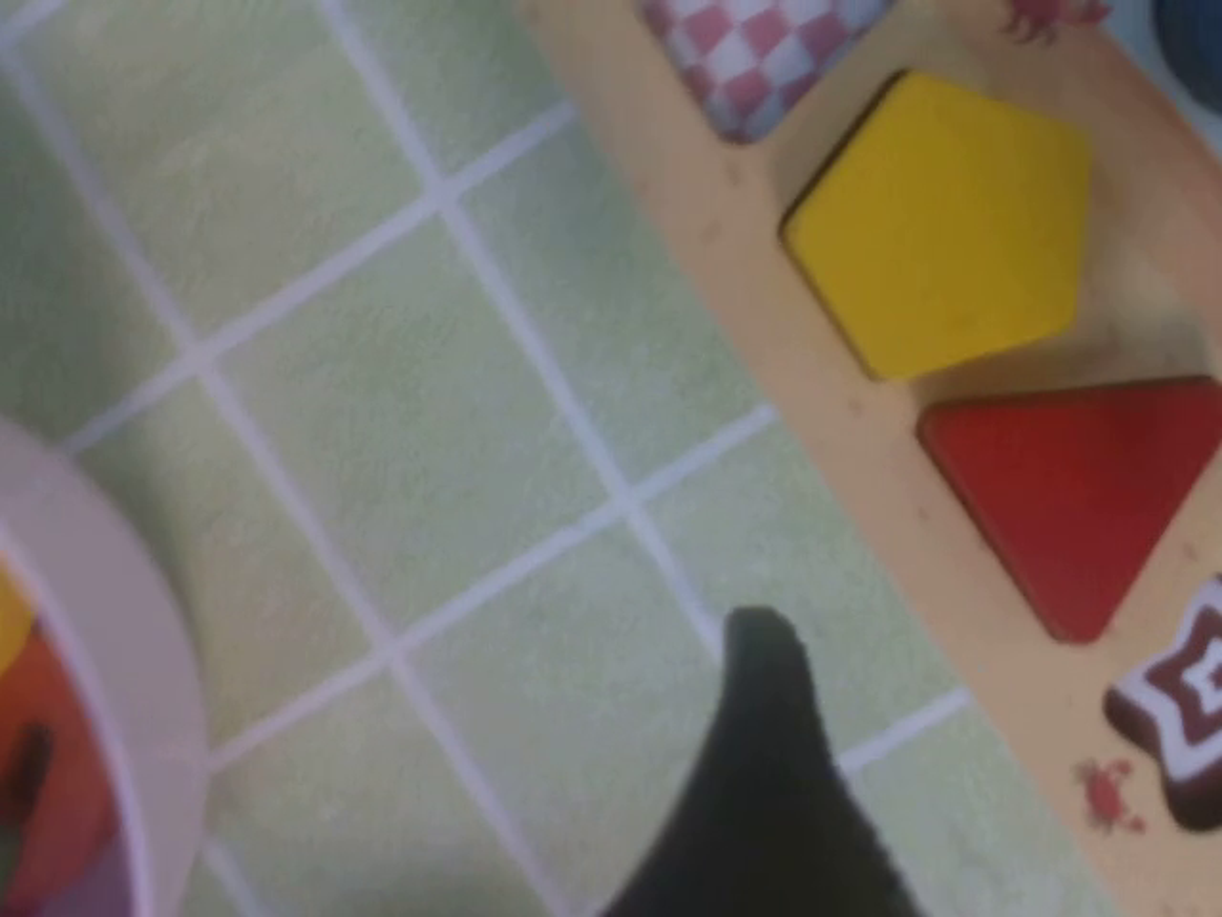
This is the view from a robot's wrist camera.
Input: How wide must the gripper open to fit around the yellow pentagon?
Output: 3.6 cm
